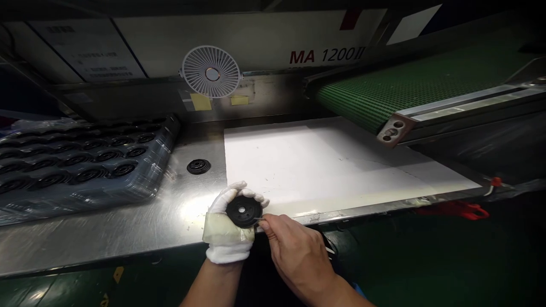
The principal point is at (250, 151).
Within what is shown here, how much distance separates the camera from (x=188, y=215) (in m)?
0.276

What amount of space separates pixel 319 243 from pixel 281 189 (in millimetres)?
139

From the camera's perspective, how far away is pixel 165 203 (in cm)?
29.9

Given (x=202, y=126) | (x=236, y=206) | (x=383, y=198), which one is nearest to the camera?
(x=236, y=206)

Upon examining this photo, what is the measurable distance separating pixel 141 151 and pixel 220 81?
345 millimetres

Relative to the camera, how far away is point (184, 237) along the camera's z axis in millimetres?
244

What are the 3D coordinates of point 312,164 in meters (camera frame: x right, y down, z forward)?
(0.173, 0.049, 0.371)

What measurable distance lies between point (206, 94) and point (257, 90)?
0.234m

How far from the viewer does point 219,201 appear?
0.206 metres

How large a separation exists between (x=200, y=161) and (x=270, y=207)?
0.791 ft

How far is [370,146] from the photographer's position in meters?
0.428

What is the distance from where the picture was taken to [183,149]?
468 mm

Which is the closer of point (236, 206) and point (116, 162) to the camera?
point (236, 206)

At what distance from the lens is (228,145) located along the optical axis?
47.3 cm

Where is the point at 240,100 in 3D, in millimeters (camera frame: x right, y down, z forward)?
(-41, -282, 558)

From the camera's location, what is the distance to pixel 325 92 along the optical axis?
1.170 ft

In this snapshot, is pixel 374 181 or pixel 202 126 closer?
pixel 374 181

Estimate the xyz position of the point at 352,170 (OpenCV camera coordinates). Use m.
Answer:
(0.271, 0.066, 0.352)

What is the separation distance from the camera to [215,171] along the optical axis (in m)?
0.373

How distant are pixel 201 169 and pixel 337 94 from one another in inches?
16.93

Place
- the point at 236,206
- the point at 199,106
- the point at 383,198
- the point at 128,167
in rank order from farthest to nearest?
the point at 199,106, the point at 128,167, the point at 383,198, the point at 236,206

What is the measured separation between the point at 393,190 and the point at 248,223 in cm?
34.0
